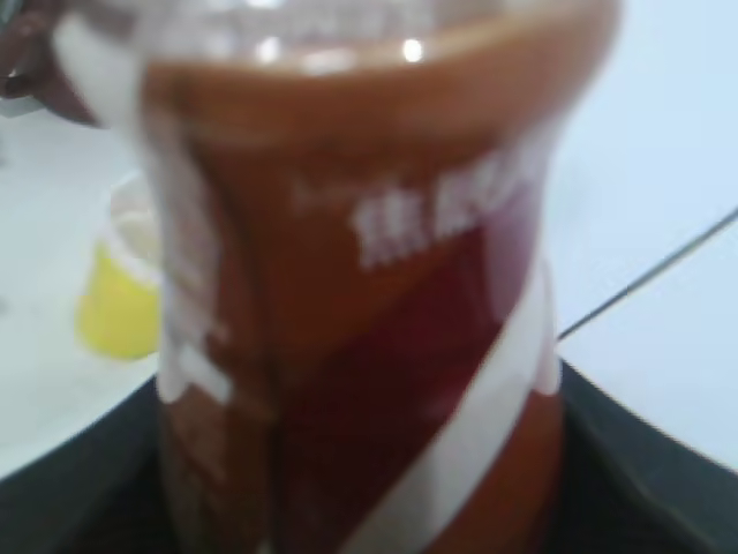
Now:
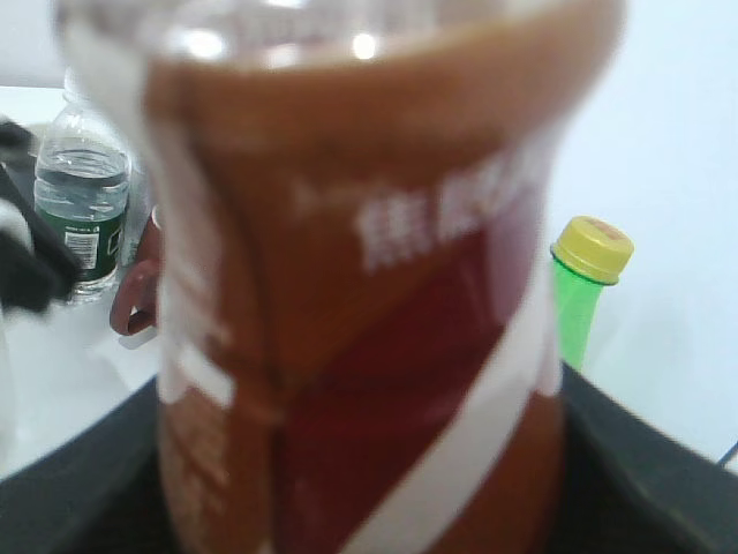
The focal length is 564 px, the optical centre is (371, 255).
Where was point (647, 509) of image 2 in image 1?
on the gripper
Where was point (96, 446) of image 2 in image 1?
on the gripper
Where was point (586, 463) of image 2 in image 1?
on the gripper
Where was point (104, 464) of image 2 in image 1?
on the gripper
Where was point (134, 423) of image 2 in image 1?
on the gripper
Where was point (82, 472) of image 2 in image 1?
on the gripper
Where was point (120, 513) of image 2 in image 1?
on the gripper
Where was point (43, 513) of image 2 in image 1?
on the gripper
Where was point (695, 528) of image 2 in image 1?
on the gripper
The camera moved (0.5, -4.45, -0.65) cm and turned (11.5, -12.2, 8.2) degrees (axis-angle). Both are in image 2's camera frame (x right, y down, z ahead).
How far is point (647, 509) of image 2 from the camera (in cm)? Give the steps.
In image 1: it moves with the camera, so can't triangulate
Depth by eye ≈ 6.2 cm
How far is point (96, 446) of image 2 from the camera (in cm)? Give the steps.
In image 1: it moves with the camera, so can't triangulate
Depth by eye ≈ 7.8 cm
